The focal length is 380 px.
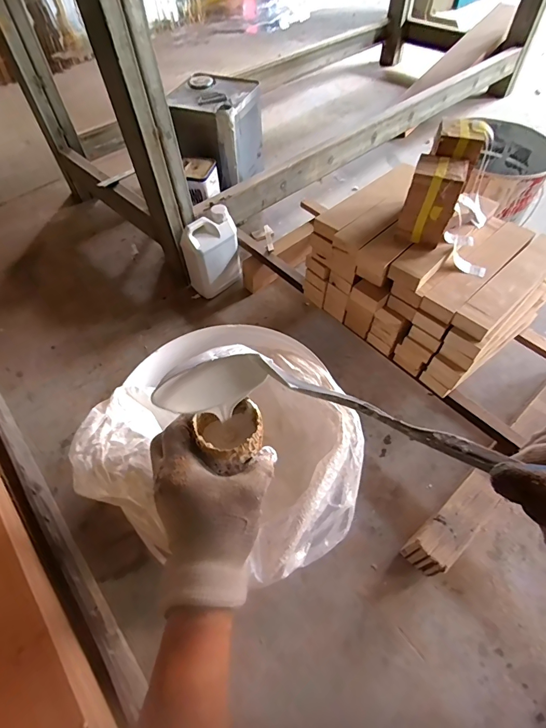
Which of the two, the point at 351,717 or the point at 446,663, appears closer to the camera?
the point at 351,717

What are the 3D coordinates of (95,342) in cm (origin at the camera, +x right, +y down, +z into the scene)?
(-47.3, -5.8, 101.0)

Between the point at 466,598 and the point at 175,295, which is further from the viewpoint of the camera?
the point at 175,295

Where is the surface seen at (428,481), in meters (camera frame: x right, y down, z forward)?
(0.322, 0.243, 0.781)

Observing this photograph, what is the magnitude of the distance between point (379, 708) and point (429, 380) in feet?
1.772

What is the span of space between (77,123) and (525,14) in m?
2.166

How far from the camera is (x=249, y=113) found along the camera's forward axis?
1127mm

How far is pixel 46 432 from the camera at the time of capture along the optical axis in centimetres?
86.3

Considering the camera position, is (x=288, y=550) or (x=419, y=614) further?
(x=419, y=614)

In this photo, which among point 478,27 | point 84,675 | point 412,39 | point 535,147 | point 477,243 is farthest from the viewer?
point 412,39

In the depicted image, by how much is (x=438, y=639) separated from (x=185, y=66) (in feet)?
8.142

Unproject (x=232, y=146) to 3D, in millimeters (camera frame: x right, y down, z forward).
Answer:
(-114, -609, 1058)

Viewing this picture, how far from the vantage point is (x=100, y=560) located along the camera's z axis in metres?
0.721

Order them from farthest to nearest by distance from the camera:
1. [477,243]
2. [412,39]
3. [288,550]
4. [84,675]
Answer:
[412,39] → [477,243] → [84,675] → [288,550]

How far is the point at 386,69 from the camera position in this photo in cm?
201.6

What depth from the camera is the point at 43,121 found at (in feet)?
3.832

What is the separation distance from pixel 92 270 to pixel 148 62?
609 mm

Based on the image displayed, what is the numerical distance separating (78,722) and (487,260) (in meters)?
0.899

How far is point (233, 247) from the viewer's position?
1037 mm

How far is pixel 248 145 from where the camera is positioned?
1.168m

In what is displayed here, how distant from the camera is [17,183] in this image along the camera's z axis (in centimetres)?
138.4

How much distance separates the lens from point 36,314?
3.466 ft

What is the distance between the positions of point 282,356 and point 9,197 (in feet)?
4.576
